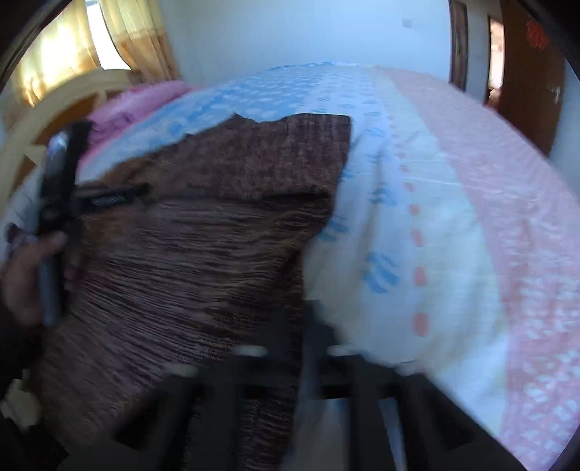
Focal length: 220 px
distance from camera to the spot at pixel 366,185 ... 17.7 centimeters
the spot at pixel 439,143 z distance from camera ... 22.9 centimeters
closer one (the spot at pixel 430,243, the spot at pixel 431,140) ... The spot at pixel 430,243
